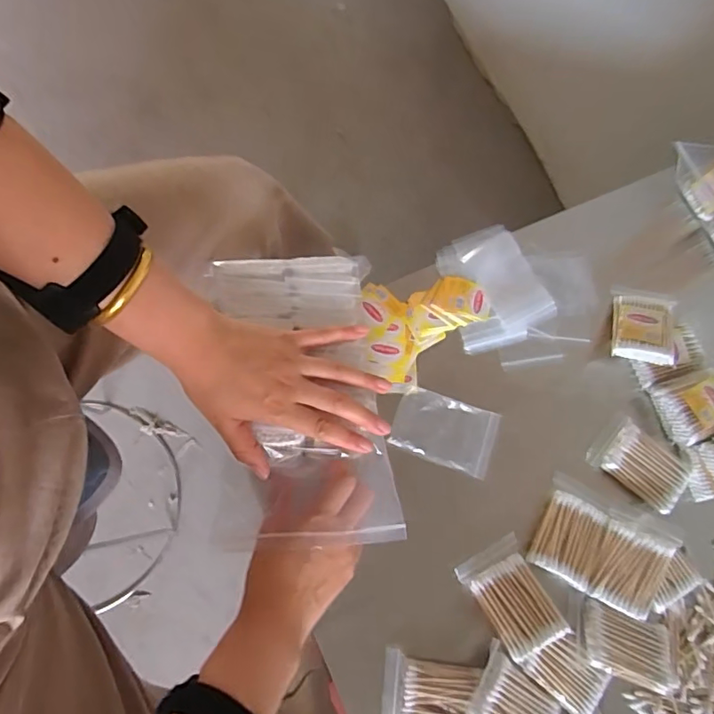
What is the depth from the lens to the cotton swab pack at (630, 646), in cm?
46.2
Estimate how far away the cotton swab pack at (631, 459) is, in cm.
50.9
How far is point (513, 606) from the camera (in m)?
0.459
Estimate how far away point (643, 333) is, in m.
0.531
